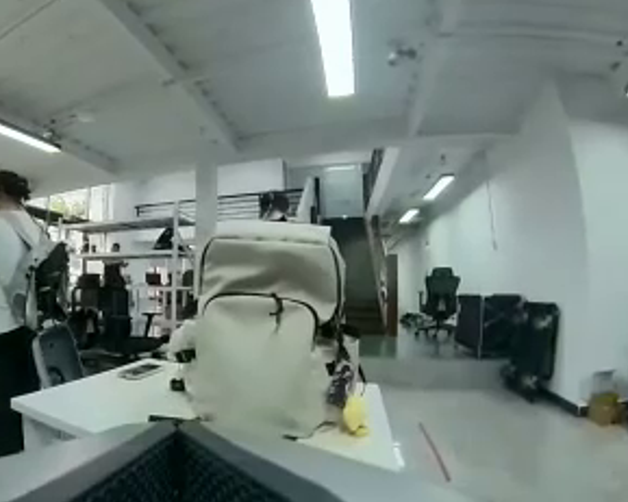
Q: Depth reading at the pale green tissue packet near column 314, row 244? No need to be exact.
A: Not in view.
Q: Depth estimate for the backpack near column 266, row 329, please. No need to be exact.
A: 0.6 m.
